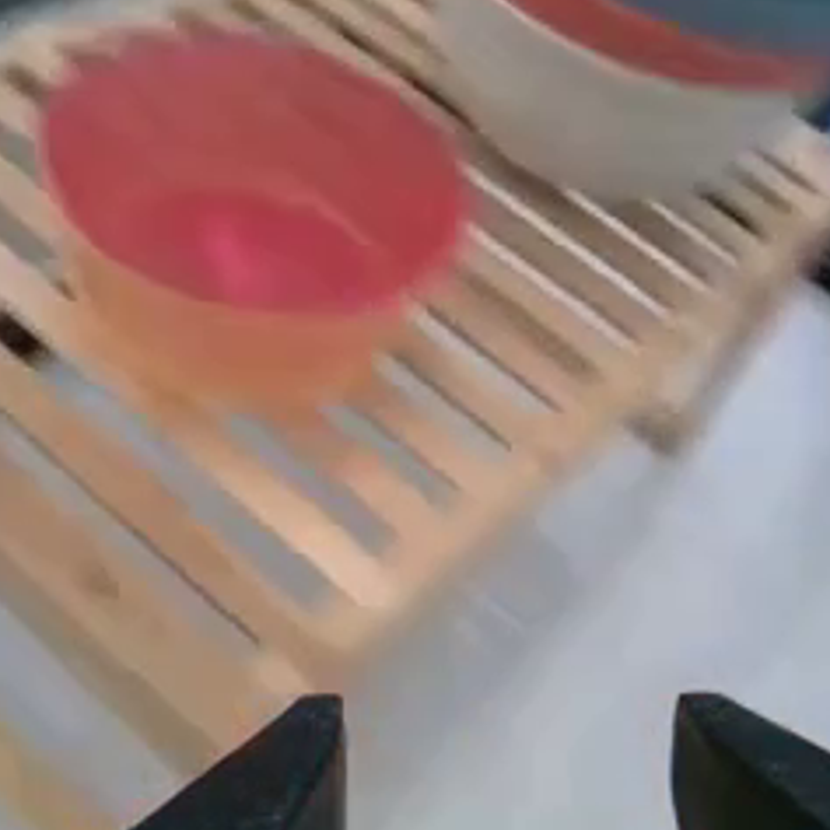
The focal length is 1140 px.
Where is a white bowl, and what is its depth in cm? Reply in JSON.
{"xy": [628, 134], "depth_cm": 37.9}
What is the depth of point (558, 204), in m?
0.431
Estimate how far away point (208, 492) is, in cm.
31.8
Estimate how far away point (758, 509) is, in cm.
63.8
